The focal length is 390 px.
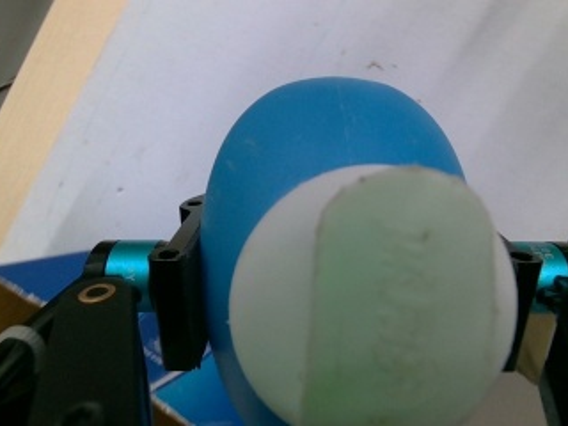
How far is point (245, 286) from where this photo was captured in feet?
0.21

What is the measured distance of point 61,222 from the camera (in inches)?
16.59

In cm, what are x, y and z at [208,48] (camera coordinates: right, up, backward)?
(-7.6, 16.6, -39.2)

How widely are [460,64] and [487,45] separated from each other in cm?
3.0

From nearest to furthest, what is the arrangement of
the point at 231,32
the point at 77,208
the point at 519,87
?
1. the point at 519,87
2. the point at 231,32
3. the point at 77,208

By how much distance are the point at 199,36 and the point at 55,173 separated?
213 mm

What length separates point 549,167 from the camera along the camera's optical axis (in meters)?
0.35

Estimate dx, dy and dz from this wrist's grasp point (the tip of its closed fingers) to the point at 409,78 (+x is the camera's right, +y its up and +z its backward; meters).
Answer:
(0.108, 0.136, -0.252)

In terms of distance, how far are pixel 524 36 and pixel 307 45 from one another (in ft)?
0.66

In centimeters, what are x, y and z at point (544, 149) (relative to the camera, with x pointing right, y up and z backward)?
(24.2, 5.9, -35.1)

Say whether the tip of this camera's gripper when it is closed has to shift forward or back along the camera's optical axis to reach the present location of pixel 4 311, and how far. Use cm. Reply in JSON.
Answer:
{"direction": "forward", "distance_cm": 19.1}

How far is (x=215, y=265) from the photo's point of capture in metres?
0.09

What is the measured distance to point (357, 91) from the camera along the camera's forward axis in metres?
0.09

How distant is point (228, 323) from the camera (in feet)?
0.27

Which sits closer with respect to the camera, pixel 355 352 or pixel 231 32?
pixel 355 352

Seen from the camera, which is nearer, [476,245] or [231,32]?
[476,245]

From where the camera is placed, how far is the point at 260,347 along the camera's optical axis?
63 mm

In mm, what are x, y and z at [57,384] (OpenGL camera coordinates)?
(-32, -24, -54)

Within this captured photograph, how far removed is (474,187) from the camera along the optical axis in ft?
1.18

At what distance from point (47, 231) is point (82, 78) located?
0.17 metres

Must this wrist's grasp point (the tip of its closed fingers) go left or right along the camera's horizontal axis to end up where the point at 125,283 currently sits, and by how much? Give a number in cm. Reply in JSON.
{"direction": "left", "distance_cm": 4.4}

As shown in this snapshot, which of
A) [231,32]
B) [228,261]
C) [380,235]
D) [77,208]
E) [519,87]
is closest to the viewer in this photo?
[380,235]

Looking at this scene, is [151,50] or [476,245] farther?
[151,50]

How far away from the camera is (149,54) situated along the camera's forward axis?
400mm

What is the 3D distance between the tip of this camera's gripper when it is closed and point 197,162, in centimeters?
30.7

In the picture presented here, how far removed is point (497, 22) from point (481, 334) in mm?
392

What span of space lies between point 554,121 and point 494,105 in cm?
5.6
